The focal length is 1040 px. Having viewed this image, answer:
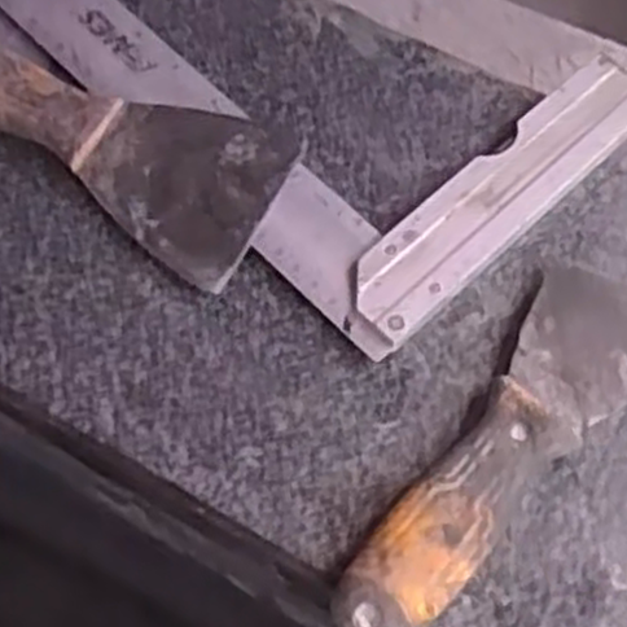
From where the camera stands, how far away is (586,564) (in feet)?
1.17

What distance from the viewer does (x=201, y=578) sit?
1411mm

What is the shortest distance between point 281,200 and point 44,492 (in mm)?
1018

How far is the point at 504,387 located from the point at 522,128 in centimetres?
11.5

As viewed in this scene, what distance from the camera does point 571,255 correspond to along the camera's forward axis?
1.326 feet

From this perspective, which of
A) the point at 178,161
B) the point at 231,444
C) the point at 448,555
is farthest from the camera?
the point at 178,161

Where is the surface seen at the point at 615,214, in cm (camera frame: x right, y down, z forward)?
(12.2, -4.0, 41.4)

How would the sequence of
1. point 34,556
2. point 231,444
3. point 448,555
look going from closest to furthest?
point 448,555
point 231,444
point 34,556

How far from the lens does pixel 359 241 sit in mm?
399

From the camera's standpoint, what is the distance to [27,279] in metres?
0.41

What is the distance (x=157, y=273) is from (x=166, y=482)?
0.270ft

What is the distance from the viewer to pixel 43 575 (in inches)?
55.73

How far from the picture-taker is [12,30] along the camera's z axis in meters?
0.46

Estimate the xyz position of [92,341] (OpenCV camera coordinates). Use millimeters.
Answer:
(-83, 10, 394)

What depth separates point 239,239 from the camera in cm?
40.2

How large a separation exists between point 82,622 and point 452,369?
1171 mm

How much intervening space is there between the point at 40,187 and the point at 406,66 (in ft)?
0.53

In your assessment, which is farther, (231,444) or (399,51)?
(399,51)

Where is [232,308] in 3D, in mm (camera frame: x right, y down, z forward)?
(-31, -2, 398)

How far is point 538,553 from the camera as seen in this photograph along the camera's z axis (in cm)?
35.7

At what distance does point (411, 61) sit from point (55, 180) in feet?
0.53

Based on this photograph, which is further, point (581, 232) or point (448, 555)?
point (581, 232)

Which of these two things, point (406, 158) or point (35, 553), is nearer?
point (406, 158)
